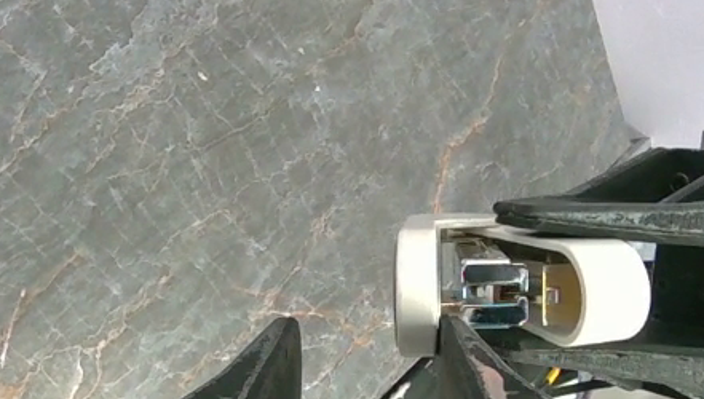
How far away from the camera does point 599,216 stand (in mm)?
147

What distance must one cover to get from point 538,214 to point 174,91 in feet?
0.827

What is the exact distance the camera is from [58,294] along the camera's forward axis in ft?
1.008

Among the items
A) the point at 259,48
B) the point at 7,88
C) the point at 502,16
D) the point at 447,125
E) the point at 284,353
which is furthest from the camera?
the point at 502,16

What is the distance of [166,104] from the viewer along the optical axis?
0.353m

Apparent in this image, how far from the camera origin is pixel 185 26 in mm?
366

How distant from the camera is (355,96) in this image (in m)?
0.448

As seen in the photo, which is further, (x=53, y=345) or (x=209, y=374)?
(x=209, y=374)

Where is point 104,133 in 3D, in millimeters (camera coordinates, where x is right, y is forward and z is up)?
(-116, 330, 31)

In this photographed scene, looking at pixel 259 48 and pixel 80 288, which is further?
pixel 259 48

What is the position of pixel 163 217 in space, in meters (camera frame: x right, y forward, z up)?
(-0.093, 0.346, -0.009)

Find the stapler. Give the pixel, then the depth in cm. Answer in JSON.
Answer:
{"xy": [521, 281], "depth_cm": 14.8}

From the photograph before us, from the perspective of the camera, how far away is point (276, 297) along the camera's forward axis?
0.389 m

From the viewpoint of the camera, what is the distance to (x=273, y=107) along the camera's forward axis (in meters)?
0.401

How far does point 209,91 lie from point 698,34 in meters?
0.525

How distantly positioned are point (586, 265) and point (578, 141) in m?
0.544

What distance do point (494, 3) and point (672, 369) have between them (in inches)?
18.35

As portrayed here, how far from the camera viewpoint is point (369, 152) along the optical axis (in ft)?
1.479
